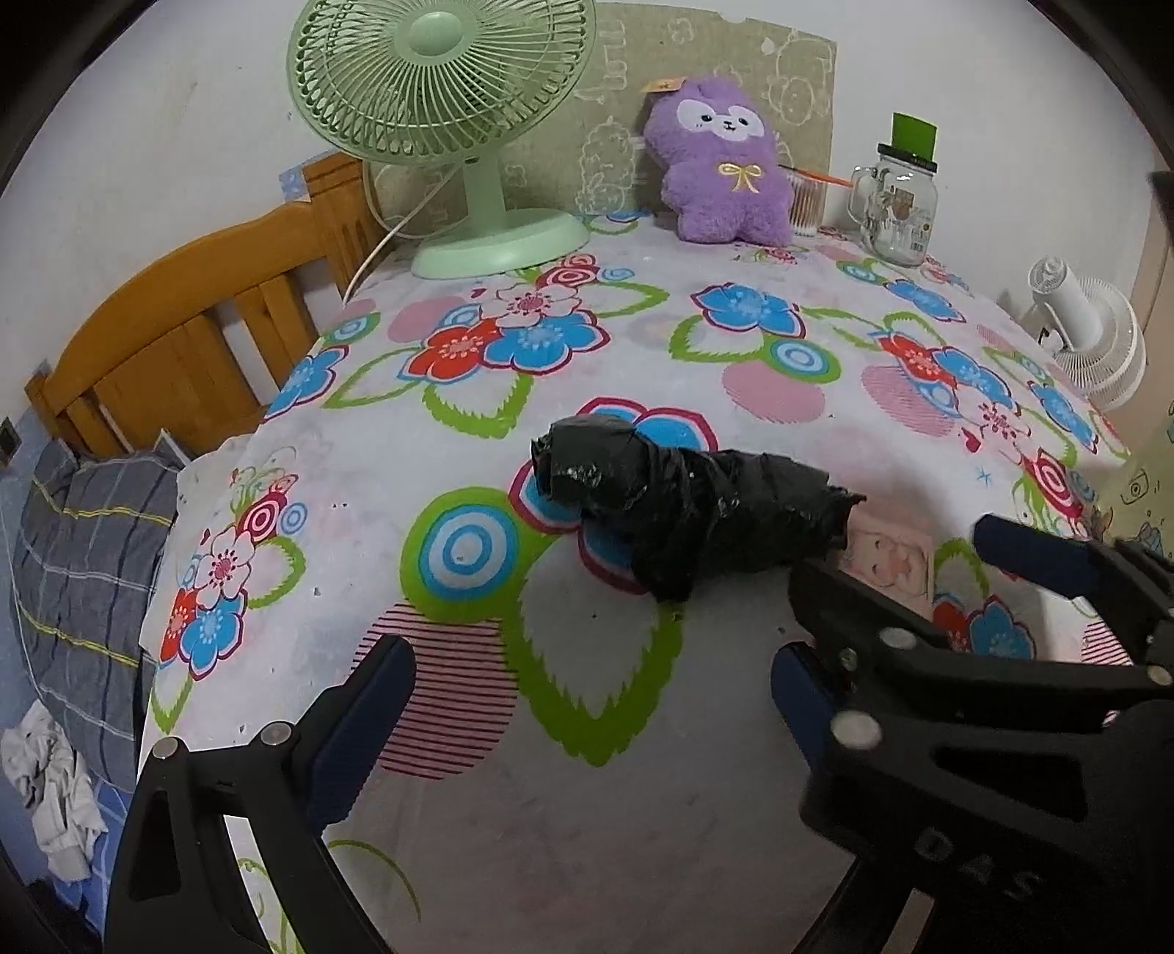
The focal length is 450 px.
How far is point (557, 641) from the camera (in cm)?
13.3
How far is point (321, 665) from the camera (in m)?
0.128
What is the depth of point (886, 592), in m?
0.123
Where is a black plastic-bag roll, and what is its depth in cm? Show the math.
Location: (695, 514)
Endpoints: (668, 600), (702, 452)
Span in the image = √((702 − 668)² + (600 − 452)²) = 152 px
Physical span ≈ 4.8 cm
Distance = focal length × physical span / span in the image = 450 × 4.8 / 152 = 14.2 cm
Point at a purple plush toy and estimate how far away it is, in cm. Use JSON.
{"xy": [727, 187], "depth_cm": 32.1}
